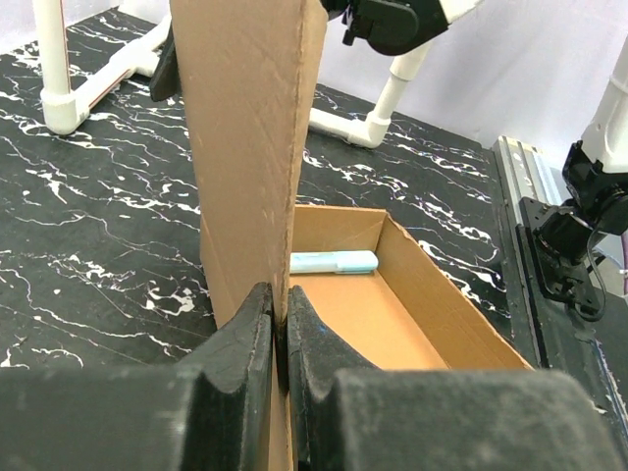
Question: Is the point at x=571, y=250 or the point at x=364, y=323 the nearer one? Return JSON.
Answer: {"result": "point at x=364, y=323"}

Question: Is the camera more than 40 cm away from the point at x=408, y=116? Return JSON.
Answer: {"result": true}

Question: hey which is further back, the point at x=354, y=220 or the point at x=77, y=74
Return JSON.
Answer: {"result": "point at x=77, y=74"}

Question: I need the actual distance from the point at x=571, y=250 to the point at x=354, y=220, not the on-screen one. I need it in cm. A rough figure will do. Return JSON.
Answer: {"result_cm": 32}

